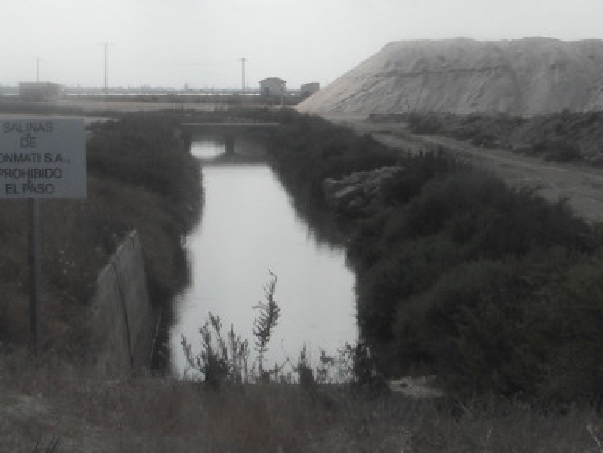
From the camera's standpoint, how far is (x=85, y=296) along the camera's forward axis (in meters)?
15.5

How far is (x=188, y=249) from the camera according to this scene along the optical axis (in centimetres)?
3406

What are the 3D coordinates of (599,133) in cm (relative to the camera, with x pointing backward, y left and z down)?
(-4876, -1235, -387)

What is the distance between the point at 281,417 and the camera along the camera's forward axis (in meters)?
7.22

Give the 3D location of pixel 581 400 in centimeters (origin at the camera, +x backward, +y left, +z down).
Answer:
(-853, -200, 124)

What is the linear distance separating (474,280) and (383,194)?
17.9 meters

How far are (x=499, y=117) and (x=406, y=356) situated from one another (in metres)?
57.0

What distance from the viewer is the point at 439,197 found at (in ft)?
93.1

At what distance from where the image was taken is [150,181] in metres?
35.4

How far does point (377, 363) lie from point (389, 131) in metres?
60.5

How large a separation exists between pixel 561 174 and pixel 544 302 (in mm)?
28242

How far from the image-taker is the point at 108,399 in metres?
7.81

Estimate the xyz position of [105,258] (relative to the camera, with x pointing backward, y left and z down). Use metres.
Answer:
(-18.95, 3.15, 0.51)

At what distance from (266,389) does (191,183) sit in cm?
3613

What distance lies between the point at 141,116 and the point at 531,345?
49.6 metres

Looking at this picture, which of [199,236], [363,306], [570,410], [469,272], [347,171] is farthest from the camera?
[347,171]

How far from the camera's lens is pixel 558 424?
281 inches

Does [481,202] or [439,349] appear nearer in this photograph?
[439,349]

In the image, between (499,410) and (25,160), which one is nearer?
(499,410)

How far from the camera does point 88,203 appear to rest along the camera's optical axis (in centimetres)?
2251

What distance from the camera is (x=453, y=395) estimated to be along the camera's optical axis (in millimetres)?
11952

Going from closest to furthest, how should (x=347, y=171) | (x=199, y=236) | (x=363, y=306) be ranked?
1. (x=363, y=306)
2. (x=199, y=236)
3. (x=347, y=171)

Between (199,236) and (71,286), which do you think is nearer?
(71,286)
